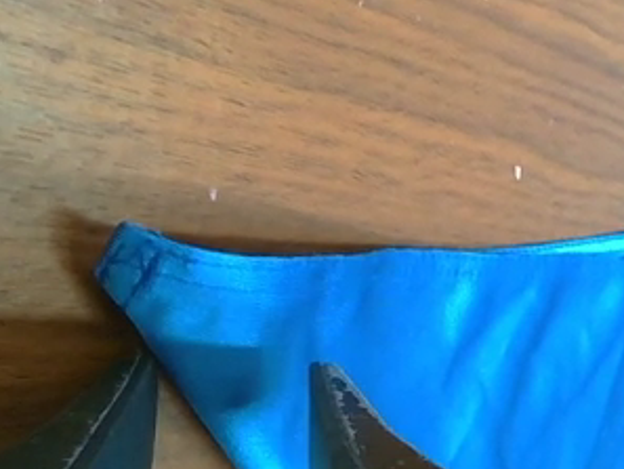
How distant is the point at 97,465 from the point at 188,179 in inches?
2.58

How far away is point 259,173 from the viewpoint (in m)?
0.162

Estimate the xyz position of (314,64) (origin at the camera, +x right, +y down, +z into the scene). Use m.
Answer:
(0.000, -0.034, 0.166)

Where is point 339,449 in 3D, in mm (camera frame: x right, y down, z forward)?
(3, 27, 103)

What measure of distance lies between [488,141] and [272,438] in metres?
0.098

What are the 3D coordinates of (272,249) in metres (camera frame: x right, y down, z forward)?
(-0.008, 0.003, 0.169)

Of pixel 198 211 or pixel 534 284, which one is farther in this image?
pixel 534 284

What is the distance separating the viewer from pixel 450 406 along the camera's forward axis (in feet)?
0.764

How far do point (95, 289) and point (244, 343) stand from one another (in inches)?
1.42

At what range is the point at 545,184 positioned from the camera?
0.808 feet

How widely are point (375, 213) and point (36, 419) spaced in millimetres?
89

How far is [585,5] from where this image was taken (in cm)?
24.0

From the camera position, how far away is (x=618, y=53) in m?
0.261

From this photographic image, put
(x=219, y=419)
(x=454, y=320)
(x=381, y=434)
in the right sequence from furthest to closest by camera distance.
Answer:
(x=454, y=320) → (x=219, y=419) → (x=381, y=434)

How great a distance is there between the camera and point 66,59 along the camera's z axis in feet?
0.413

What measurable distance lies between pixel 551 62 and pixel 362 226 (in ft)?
0.280

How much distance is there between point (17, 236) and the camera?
4.98 inches

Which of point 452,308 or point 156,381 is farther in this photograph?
point 452,308

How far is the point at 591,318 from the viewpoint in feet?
0.947

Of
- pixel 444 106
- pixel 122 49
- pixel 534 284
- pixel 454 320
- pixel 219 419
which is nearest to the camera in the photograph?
pixel 122 49

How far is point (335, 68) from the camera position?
0.558 feet
